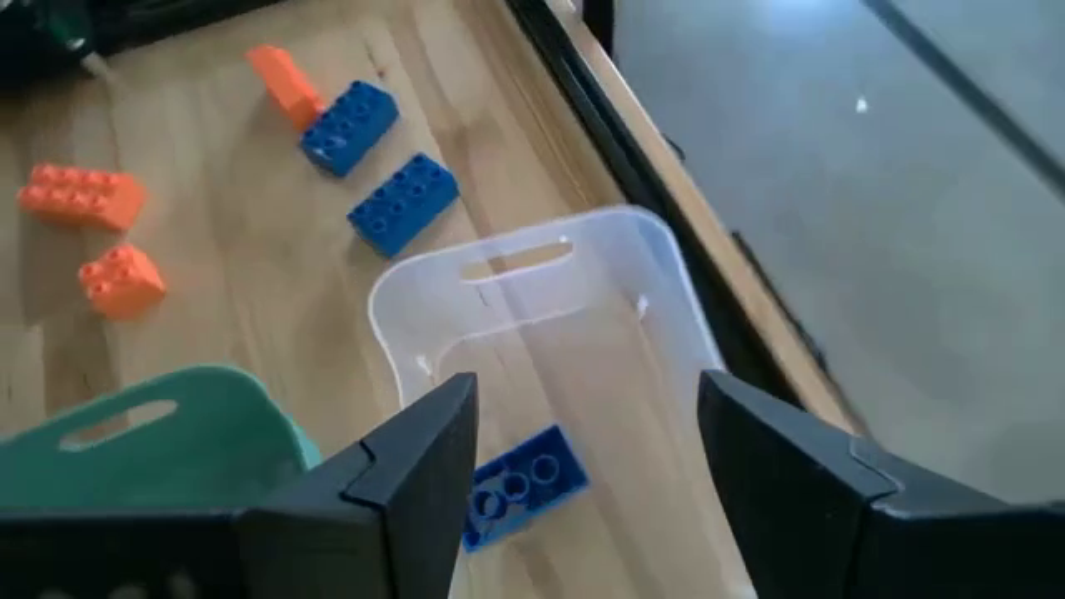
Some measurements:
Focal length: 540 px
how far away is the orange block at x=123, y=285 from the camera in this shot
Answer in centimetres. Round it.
32 cm
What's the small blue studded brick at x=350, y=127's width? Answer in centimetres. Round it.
4 cm
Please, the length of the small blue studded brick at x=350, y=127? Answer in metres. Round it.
0.07 m
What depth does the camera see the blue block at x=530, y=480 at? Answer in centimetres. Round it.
26 cm
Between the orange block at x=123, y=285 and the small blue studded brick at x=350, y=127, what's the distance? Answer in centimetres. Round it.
16 cm
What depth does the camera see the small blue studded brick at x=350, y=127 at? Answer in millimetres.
354 mm
